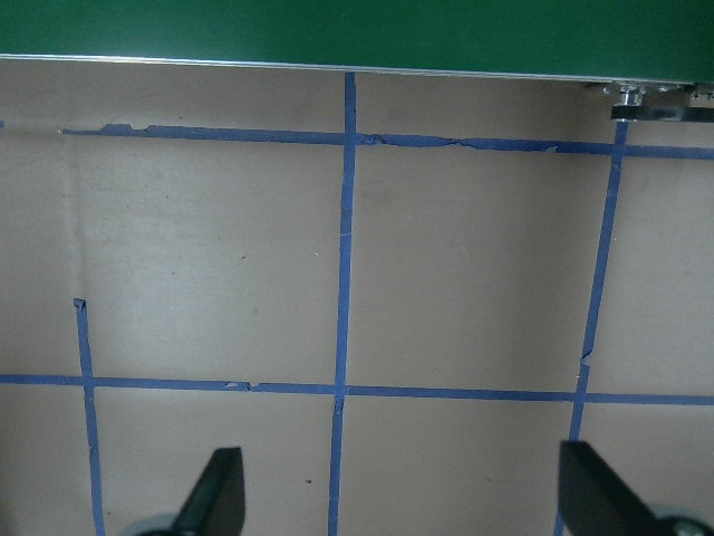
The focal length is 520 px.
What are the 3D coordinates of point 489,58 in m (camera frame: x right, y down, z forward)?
(0.092, -0.150, 0.370)

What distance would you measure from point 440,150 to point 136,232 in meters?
0.283

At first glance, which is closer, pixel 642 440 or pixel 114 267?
pixel 114 267

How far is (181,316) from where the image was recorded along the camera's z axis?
0.488 m

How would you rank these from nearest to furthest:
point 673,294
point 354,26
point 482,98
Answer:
1. point 354,26
2. point 482,98
3. point 673,294

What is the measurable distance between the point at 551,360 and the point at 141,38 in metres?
0.447

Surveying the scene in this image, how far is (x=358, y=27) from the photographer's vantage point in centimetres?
36.5

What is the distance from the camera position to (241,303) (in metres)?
0.486

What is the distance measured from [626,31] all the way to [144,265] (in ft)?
1.437

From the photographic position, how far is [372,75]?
17.30 inches

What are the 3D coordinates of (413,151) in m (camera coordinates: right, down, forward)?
(0.046, -0.102, 0.454)

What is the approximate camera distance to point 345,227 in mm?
470

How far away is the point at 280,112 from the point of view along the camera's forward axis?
446 millimetres

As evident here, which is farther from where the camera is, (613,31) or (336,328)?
(336,328)

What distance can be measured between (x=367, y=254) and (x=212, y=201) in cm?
14.7

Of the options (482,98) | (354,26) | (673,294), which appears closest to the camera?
(354,26)

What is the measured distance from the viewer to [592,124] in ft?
1.479

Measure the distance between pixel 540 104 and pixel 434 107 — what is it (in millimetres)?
92

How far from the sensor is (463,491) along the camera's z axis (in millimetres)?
537

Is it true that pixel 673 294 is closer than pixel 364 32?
No

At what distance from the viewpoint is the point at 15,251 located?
472mm

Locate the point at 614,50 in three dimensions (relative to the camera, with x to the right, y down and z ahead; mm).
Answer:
(182, -156, 371)

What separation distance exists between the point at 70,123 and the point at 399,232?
0.993ft
